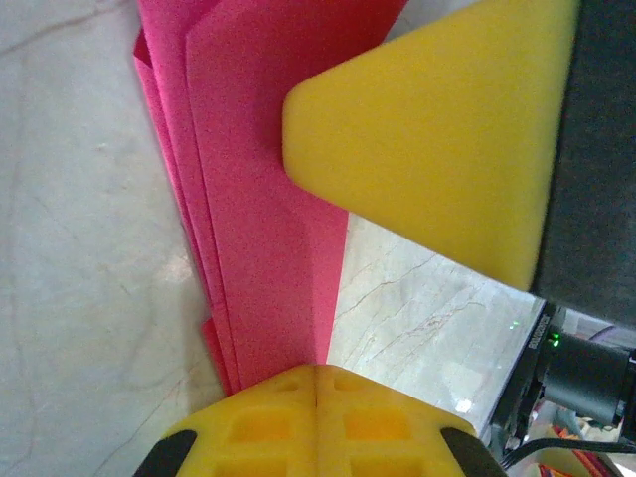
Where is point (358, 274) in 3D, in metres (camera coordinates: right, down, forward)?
(0.012, 0.009, 0.105)

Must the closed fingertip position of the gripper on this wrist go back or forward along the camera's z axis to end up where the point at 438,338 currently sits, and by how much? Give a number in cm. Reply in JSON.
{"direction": "forward", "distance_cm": 7.0}

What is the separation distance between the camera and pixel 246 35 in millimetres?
60

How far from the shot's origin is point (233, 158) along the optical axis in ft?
0.209

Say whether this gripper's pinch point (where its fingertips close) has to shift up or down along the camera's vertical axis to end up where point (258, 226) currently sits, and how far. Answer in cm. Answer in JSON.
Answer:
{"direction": "up", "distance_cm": 3.8}

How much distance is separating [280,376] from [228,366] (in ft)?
0.046

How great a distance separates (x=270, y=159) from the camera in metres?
0.069

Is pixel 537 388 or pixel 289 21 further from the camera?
pixel 537 388

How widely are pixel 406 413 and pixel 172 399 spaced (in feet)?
0.135

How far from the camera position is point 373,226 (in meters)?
0.105

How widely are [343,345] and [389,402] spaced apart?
36 millimetres

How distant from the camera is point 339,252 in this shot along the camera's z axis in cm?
9.2

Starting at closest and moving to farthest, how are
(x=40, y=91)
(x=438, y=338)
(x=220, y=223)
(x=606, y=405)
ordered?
(x=40, y=91) < (x=220, y=223) < (x=438, y=338) < (x=606, y=405)

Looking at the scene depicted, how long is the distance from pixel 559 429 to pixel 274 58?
76.8cm

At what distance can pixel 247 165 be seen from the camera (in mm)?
66

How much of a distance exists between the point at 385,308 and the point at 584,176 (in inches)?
3.36

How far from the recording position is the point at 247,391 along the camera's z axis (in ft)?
0.252

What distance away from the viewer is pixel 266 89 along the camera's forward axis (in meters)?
0.065

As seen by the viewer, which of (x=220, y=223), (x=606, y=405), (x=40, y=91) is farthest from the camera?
(x=606, y=405)

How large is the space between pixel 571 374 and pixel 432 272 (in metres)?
0.259

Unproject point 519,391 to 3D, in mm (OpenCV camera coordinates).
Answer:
(161, 117, 300)

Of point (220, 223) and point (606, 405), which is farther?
point (606, 405)

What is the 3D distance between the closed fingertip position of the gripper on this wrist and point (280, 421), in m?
0.024

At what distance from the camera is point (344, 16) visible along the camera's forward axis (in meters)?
0.075

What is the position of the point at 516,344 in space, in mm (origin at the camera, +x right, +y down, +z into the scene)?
(158, 81, 300)

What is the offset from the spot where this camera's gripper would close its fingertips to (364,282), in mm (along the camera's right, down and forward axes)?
(14, -23, 15)

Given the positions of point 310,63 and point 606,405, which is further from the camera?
point 606,405
